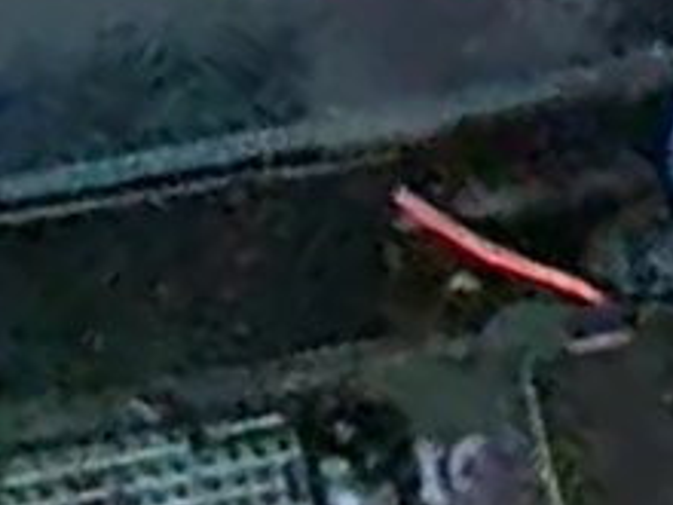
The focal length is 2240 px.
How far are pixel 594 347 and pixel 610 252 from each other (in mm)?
69

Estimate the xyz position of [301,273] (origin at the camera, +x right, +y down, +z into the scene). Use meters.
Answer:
(-0.024, 0.015, 1.559)

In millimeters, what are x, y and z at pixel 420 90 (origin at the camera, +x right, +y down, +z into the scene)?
(55, -106, 1468)

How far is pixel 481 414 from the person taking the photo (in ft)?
5.29

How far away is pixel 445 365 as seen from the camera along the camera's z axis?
160.8 cm

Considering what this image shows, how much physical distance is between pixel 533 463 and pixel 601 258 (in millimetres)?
156

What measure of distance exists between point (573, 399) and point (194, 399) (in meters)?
0.27

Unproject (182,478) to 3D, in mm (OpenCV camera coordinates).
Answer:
(-110, 161, 1600)

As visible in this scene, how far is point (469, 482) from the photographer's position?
63.70 inches

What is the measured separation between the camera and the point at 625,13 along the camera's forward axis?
1.44 m

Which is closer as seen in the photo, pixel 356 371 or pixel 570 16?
pixel 570 16

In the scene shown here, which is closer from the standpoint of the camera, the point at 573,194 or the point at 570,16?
the point at 570,16

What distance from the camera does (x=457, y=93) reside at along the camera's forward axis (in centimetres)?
147.9

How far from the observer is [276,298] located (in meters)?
1.57

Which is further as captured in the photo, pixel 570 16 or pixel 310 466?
pixel 310 466

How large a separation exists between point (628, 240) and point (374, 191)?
0.20 metres

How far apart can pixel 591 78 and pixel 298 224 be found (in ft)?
0.74

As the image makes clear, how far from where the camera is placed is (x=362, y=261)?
1.58 m

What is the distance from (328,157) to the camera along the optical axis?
1501mm

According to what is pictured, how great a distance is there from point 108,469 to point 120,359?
85 millimetres

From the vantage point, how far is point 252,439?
1.61 metres
